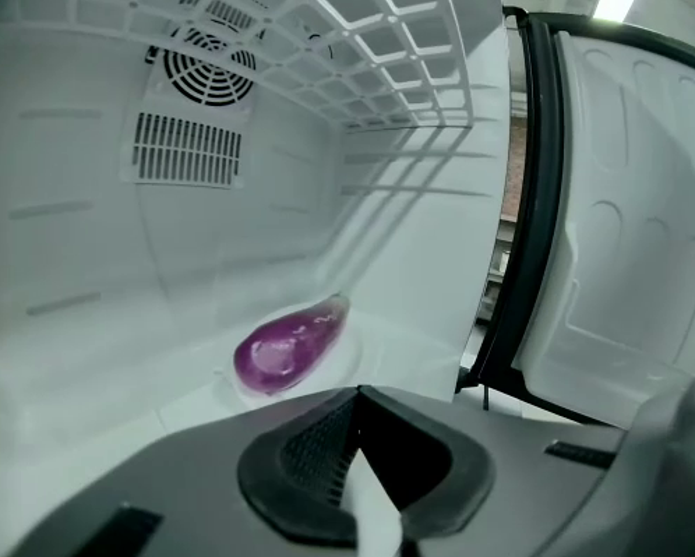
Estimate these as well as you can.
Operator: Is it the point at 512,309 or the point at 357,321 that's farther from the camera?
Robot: The point at 357,321
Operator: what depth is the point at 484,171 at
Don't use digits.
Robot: Eighteen centimetres
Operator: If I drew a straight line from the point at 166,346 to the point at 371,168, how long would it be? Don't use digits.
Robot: Twenty-nine centimetres
